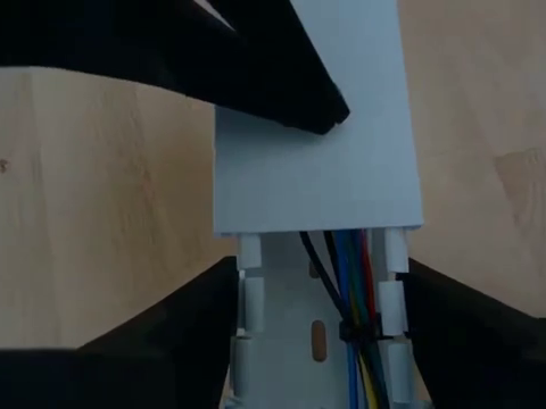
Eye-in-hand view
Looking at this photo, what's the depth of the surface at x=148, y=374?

About 4.9cm

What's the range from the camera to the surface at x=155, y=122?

About 16.5cm

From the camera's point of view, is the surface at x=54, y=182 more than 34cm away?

No

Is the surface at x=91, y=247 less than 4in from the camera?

No

